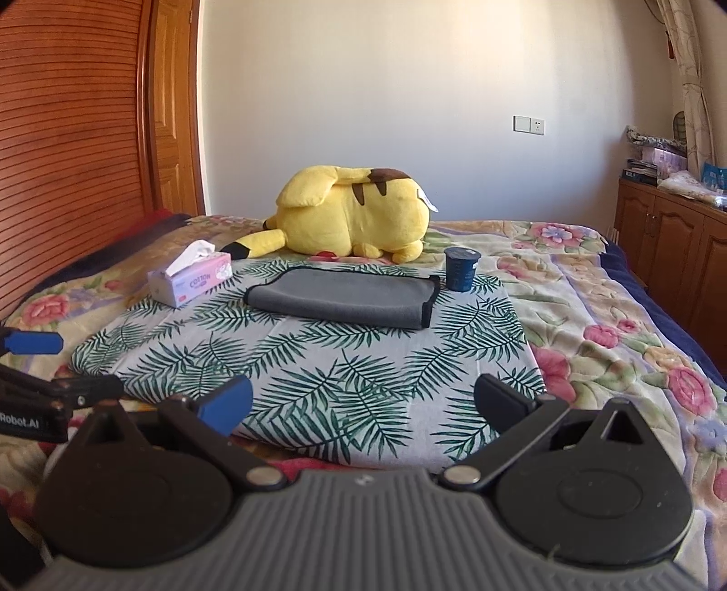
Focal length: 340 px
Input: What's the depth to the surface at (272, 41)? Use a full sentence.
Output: The z-distance from the camera to the surface at (272, 41) is 143.4 cm.
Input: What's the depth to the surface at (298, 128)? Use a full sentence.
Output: The z-distance from the camera to the surface at (298, 128) is 165.6 cm.
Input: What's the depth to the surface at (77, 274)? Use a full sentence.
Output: The z-distance from the camera to the surface at (77, 274) is 58.4 cm.
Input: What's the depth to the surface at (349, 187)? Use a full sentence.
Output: The z-distance from the camera to the surface at (349, 187) is 78.6 cm.
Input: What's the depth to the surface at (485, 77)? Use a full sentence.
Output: The z-distance from the camera to the surface at (485, 77) is 134.4 cm.
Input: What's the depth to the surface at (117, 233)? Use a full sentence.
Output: The z-distance from the camera to the surface at (117, 233) is 81.3 cm.
